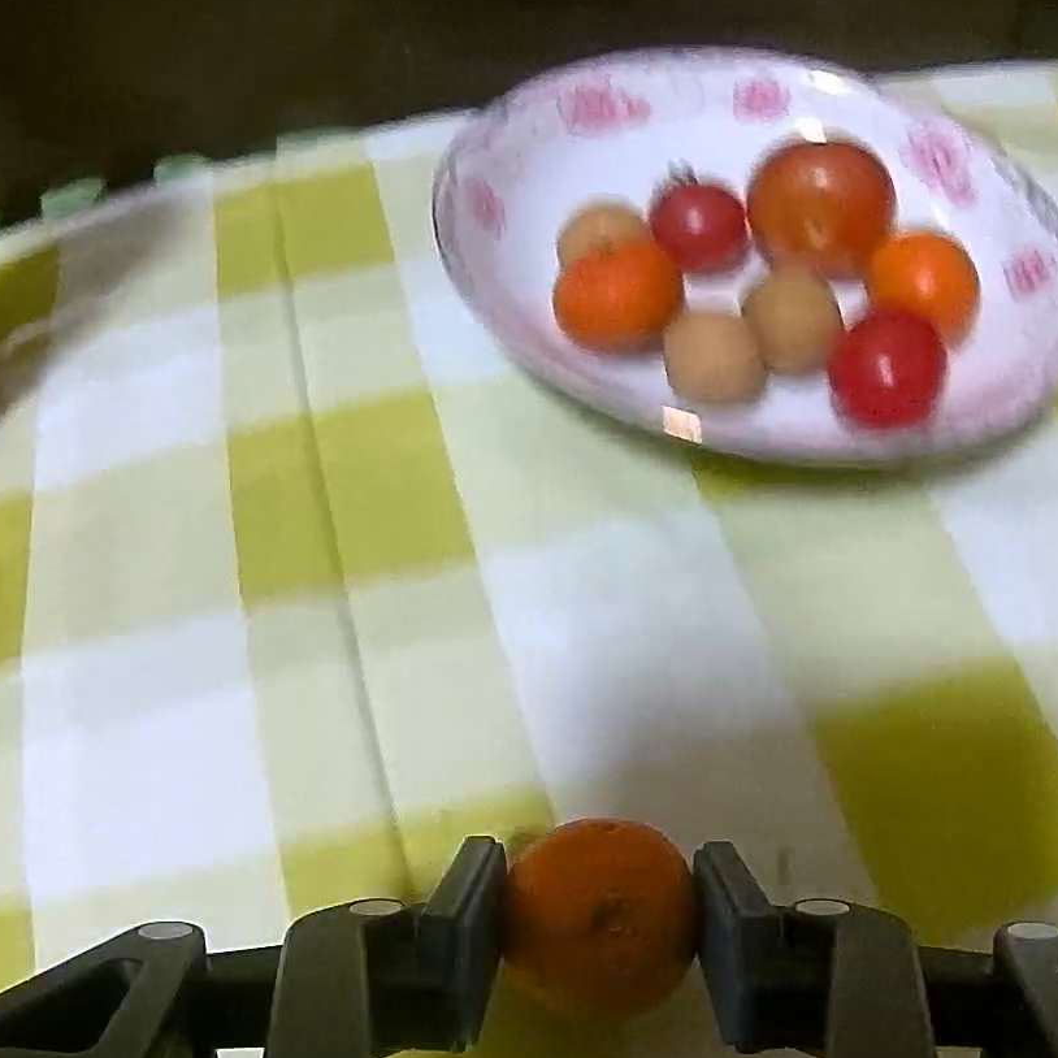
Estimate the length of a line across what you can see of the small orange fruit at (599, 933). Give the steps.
Actual size ≈ 3.1 cm
Edge pixels: (599, 819), (599, 1017)
Size in pixels = 1017 - 819 = 198 px
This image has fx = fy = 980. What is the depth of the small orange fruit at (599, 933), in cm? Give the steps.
Depth = focal length * actual size / size in pixels = 980 * 3.1 / 198 = 15.3 cm
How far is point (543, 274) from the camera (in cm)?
25.9
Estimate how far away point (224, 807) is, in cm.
18.8
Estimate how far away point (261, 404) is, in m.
0.245
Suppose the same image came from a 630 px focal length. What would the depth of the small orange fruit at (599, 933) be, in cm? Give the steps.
Depth = focal length * actual size / size in pixels = 630 * 3.1 / 198 = 9.9 cm
